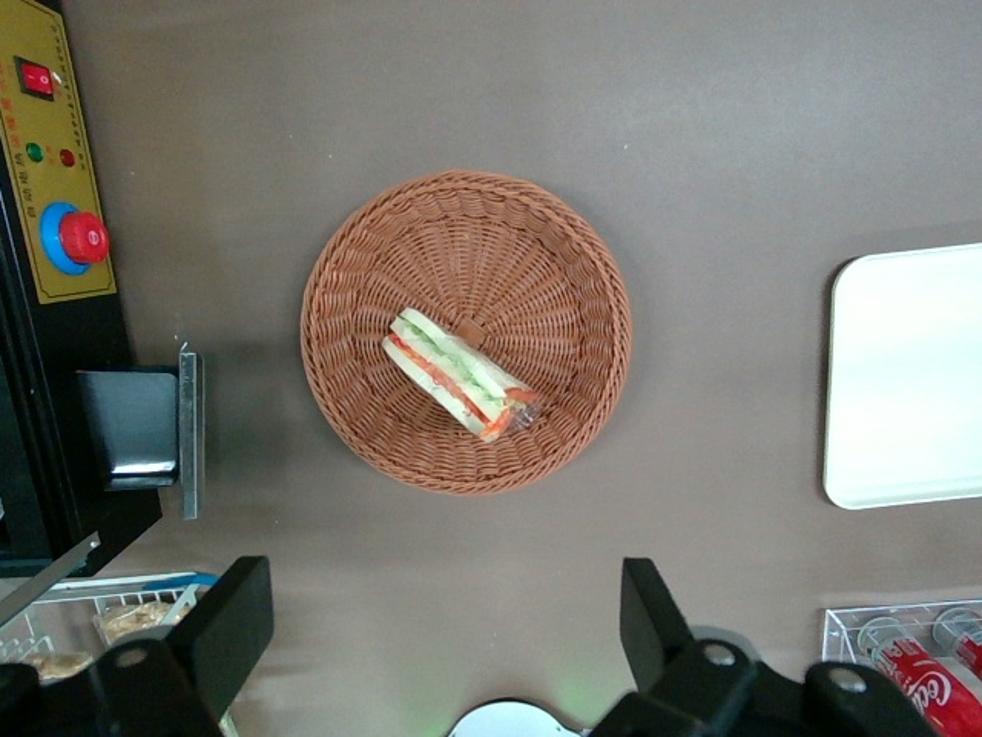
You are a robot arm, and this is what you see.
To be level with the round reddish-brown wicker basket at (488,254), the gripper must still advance 40.5 centimeters.
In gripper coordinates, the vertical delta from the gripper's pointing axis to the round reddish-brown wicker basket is 9.9 centimeters up.
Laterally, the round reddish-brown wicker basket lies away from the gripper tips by 0.9 centimeters right.
